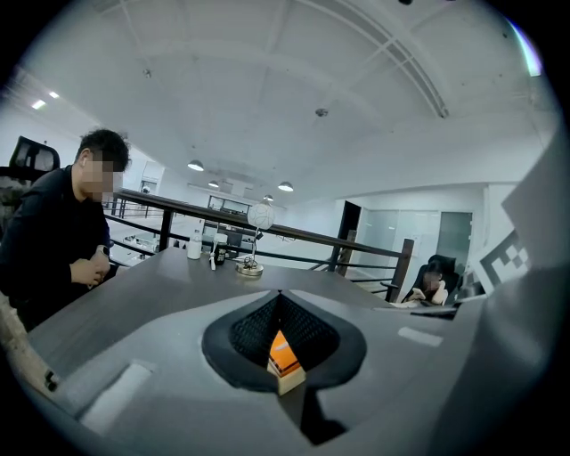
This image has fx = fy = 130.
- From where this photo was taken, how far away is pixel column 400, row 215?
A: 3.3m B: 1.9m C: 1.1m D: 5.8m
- A
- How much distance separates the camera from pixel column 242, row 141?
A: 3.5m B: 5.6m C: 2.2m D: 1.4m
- A
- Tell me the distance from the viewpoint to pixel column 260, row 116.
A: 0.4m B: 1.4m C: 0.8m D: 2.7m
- D
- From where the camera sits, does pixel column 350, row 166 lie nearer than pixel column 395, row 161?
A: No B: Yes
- A
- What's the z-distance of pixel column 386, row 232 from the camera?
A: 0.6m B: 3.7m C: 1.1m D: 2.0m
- B
